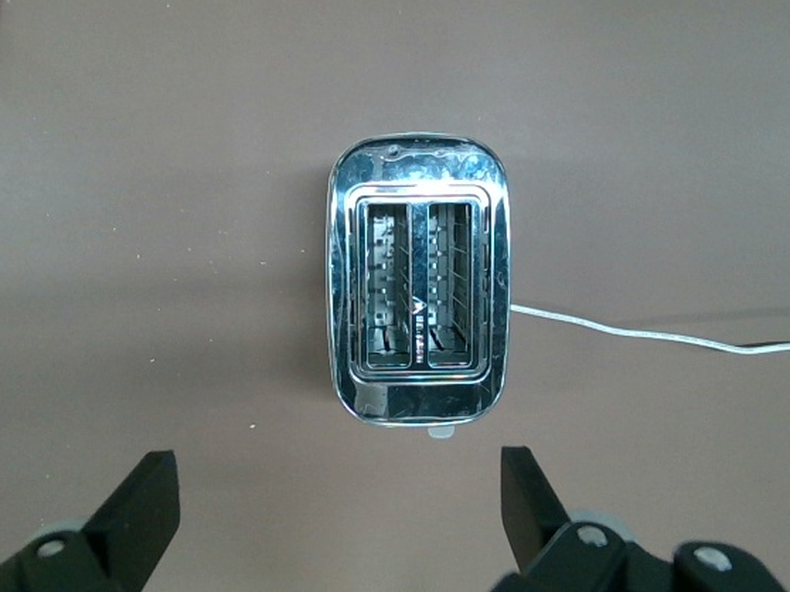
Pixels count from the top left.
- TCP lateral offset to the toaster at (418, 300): Right by 49 mm
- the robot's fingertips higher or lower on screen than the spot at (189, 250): Lower
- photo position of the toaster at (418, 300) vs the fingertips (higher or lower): Higher
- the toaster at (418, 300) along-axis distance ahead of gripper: 297 mm
